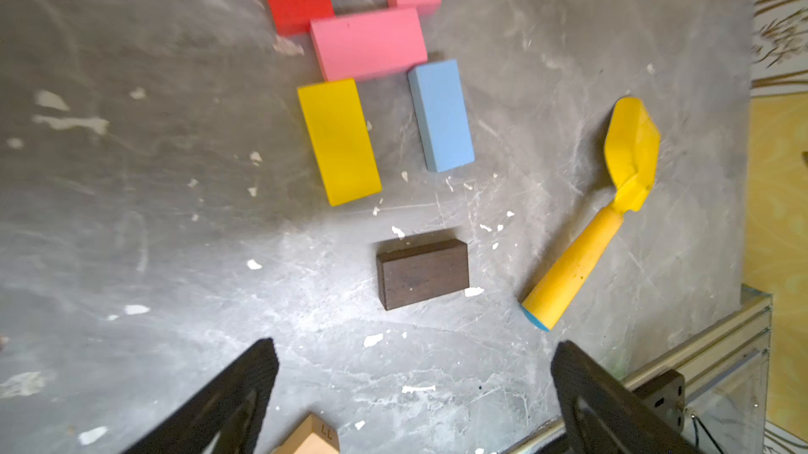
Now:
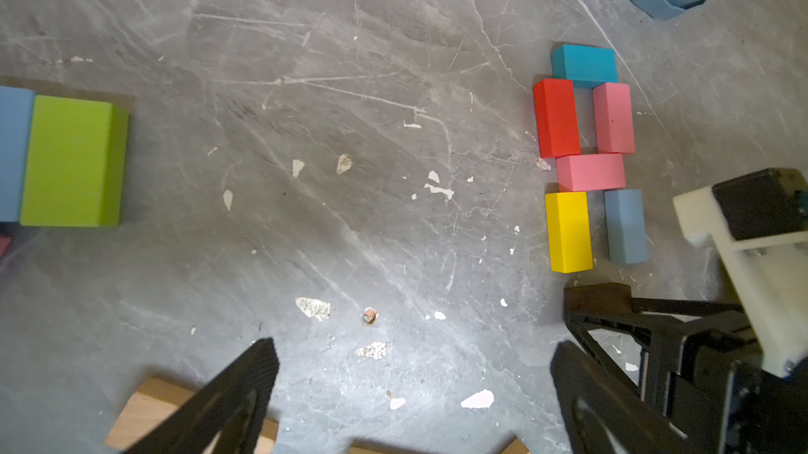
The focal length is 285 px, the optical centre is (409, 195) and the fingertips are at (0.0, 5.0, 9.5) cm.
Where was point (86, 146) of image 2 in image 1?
out of view
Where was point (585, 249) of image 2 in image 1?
[364, 164]
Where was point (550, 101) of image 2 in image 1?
out of view
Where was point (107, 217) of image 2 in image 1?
out of view
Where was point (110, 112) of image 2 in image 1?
out of view
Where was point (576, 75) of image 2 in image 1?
out of view
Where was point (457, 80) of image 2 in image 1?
out of view
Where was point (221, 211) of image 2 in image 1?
out of view
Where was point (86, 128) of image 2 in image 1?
out of view
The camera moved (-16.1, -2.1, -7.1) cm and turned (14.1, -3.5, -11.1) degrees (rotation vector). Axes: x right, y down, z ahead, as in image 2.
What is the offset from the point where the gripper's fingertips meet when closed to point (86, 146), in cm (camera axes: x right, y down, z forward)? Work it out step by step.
In image 1: out of view, so can't triangulate
Depth by eye: about 14.2 cm
Right of the camera: about -16.2 cm
Down from the camera: about -2.2 cm
Offset = (right, down, depth) - fingertips = (-16.2, -2.2, 14.2) - (0.0, 5.0, 9.5) = (-16.2, -7.2, 4.7) cm
Between the fingers? no
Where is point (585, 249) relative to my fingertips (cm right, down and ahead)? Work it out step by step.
In image 1: (364, 164)
Lens distortion: small
With the camera's turn undone = (364, 164) rotated by (-14.1, 3.5, 11.1) degrees = (382, 228)
Shift in x = 382 - 585 = -203 px
Pixels from centre = 382 - 409 = -27 px
Depth = (focal length * move right - pixels from centre * move ahead) / shift = (285 * (-16.1) - (-27) * (-7.1)) / (-203) = (-4588.5 - 191.7) / (-203) = -4780.2 / (-203) = 23.5 cm
Right of the camera: about 14.5 cm
Down from the camera: about 4.2 cm
Offset = (right, down, depth) - fingertips = (14.5, 4.2, 23.5) - (0.0, 5.0, 9.5) = (14.5, -0.8, 14.0) cm
Between the fingers? no
